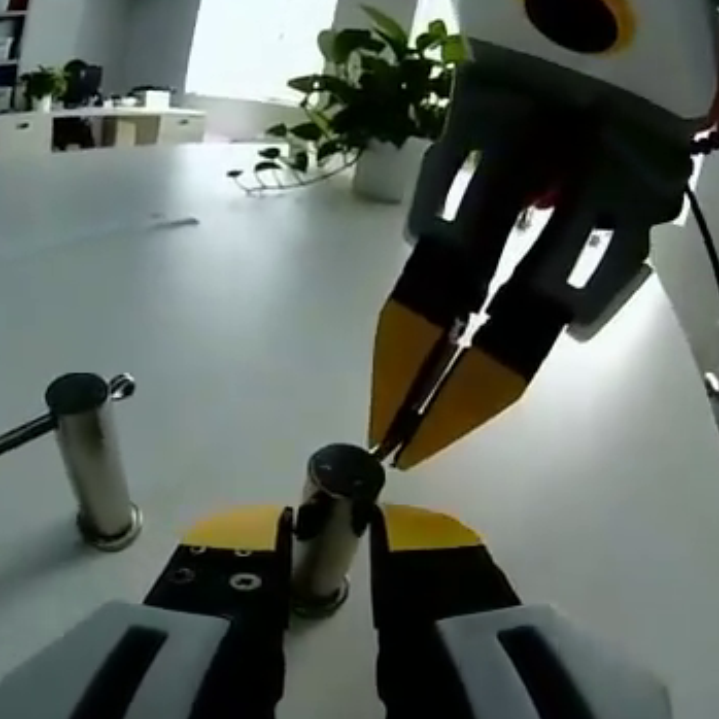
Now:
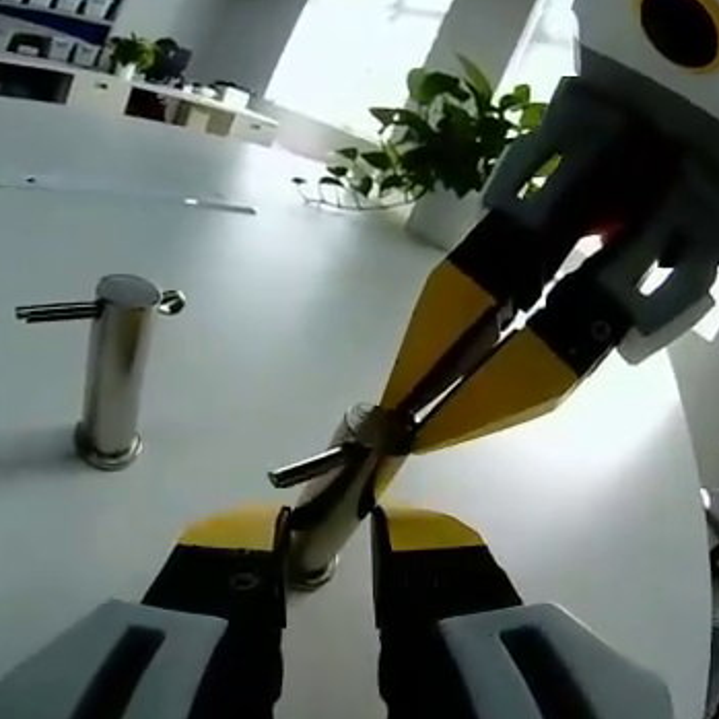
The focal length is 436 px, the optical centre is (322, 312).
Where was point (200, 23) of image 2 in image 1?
[104, 36]
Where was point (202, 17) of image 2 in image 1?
[105, 29]
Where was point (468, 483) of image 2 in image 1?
[467, 452]
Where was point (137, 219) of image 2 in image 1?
[81, 268]
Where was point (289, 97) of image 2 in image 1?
[208, 87]
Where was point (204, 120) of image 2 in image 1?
[132, 131]
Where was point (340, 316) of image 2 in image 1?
[304, 309]
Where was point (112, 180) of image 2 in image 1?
[49, 231]
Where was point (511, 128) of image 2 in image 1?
[435, 66]
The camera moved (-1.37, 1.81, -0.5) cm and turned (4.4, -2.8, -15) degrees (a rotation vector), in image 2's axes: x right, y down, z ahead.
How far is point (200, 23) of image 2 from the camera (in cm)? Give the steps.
Same point in image 1: (104, 36)
Lens distortion: too large to triangulate
Depth by eye ≈ 440.4 cm
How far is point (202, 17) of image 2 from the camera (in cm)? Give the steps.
Same point in image 1: (105, 29)
Lens distortion: too large to triangulate
Depth by eye ≈ 437.0 cm
